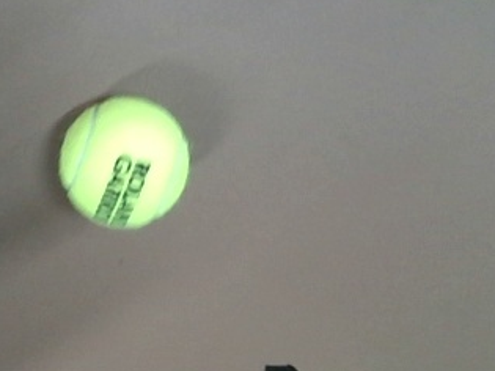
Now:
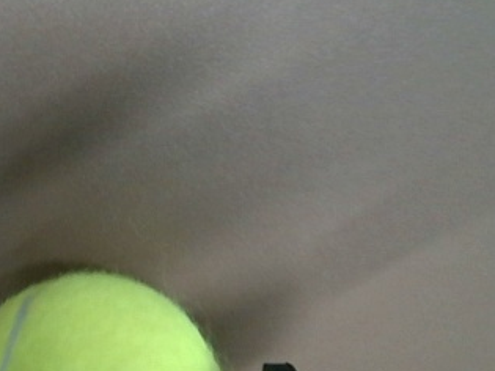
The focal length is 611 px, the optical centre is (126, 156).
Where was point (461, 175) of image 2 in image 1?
[312, 49]
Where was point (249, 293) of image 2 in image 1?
[205, 111]
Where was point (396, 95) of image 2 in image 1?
[276, 7]
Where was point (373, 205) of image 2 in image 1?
[267, 64]
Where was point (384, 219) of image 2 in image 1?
[273, 72]
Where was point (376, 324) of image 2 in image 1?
[272, 130]
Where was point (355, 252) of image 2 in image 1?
[259, 90]
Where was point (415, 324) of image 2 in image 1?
[293, 131]
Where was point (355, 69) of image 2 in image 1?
out of view
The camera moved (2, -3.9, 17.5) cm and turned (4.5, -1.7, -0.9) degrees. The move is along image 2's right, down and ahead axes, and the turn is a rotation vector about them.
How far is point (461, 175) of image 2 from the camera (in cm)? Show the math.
Match in image 1: (312, 49)
Lens distortion: small
Corrected for the turn = (312, 49) rotated by (-4.5, 1.7, 0.9) degrees = (331, 100)
Disparity in x = 331 − 461 = -130 px
Pixels from centre = 331 − 126 = 205 px
Depth = (focal length × move right − pixels from centre × move ahead) / disparity = (611 × 2 − 205 × 17.5) / (-130) = (1222 − 3587.5) / (-130) = -2365.5 / (-130) = 18.2 cm
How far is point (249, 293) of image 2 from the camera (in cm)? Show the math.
Match in image 1: (205, 111)
Lens distortion: small
Corrected for the turn = (205, 111) rotated by (-4.5, 1.7, 0.9) degrees = (224, 160)
Disparity in y = 160 − 293 = -133 px
Pixels from centre = 160 − 156 = 4 px
Depth = (focal length × move down − pixels from centre × move ahead) / disparity = (611 × (-3.9) − 4 × 17.5) / (-133) = (-2382.9 − 70) / (-133) = -2452.9 / (-133) = 18.4 cm
